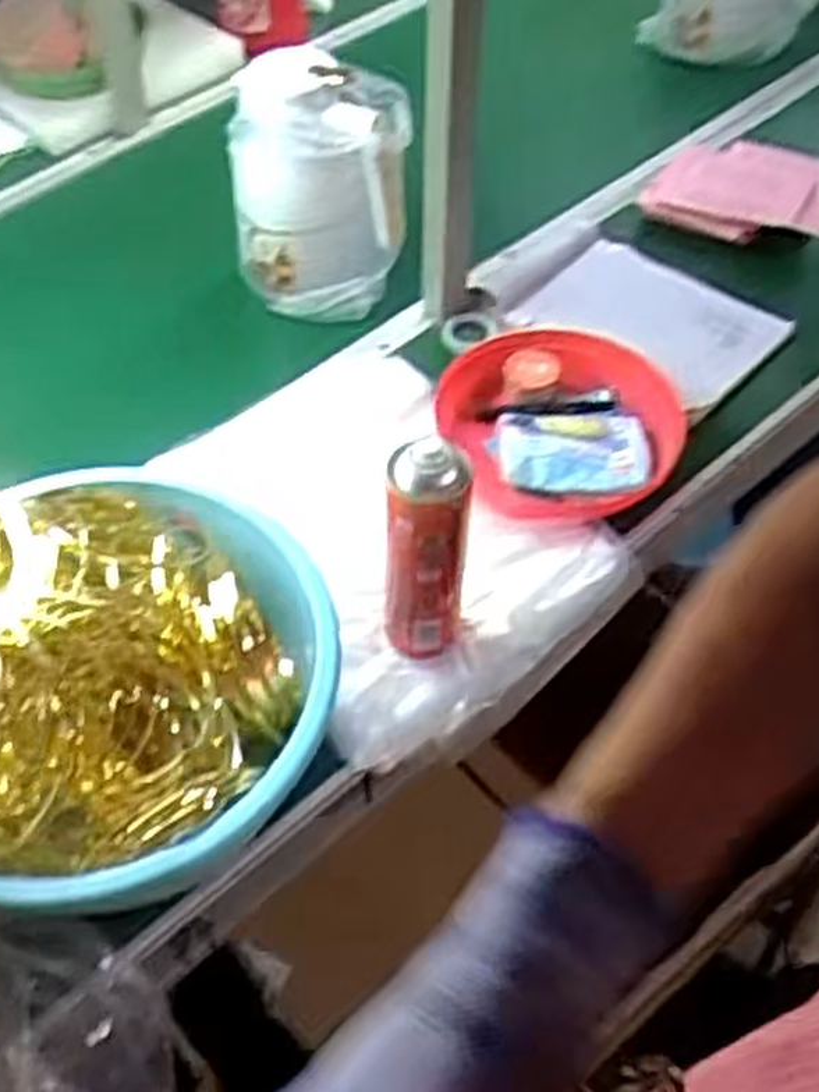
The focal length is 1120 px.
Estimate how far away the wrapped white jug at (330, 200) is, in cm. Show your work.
Edges: (314, 47), (314, 322)
True size ≈ 29.6 cm
Apparent size = 322 - 47 = 275 px
Distance from the camera = focal length × true size / apparent size = 1120 × 29.6 / 275 = 120.6 cm
